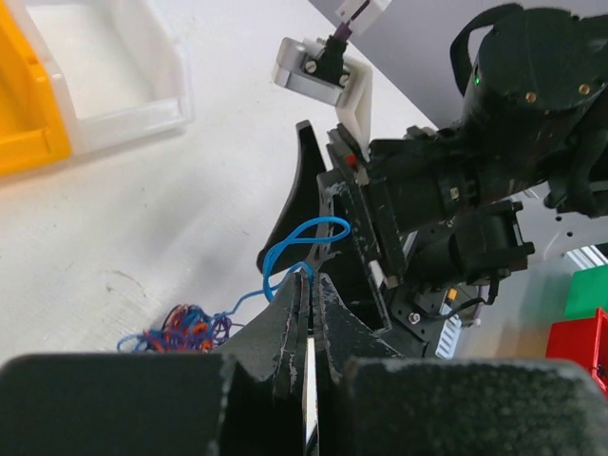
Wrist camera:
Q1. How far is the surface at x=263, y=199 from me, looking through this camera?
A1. In camera coordinates, the surface at x=263, y=199 has a depth of 45.7 cm.

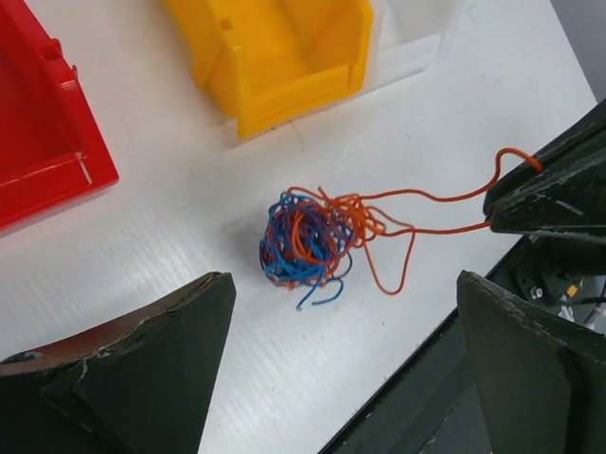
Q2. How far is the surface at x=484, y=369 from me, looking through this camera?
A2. In camera coordinates, the surface at x=484, y=369 has a depth of 11.2 cm.

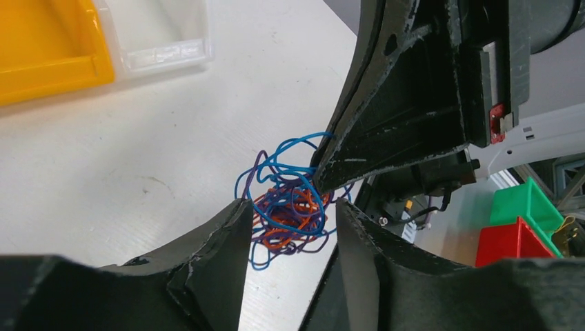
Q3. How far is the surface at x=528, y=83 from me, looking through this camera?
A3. In camera coordinates, the surface at x=528, y=83 has a depth of 13.2 cm.

